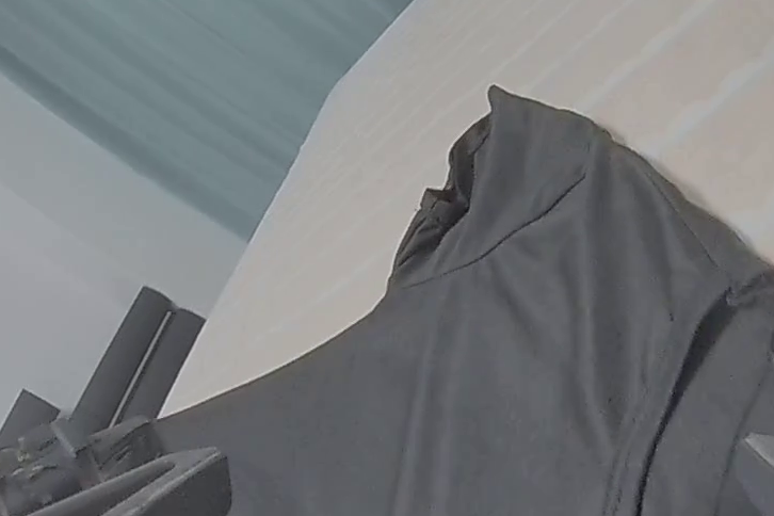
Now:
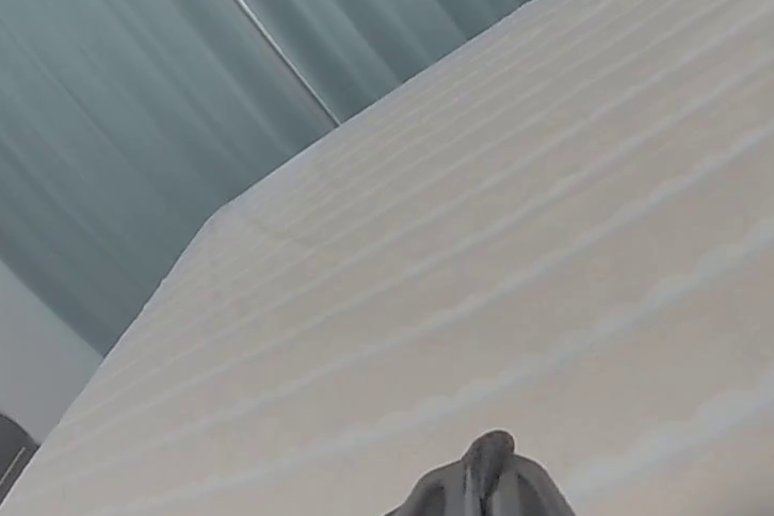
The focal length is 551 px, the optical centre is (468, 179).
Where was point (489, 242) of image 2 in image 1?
[536, 10]
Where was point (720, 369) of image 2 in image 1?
[658, 20]
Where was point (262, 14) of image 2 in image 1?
out of view
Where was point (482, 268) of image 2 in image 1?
[530, 26]
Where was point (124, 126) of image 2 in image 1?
[239, 32]
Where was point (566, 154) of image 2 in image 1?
out of view
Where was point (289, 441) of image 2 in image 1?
[409, 177]
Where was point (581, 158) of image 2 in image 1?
out of view
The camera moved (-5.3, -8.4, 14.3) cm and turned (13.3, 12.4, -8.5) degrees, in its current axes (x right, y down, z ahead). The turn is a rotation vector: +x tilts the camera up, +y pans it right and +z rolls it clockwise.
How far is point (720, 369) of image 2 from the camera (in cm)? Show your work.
Same point in image 1: (658, 20)
Lens distortion: too large to triangulate
Depth ~ 20.9 cm
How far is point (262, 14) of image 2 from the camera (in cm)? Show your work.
Same point in image 1: out of view, so can't triangulate
Depth ~ 142.2 cm
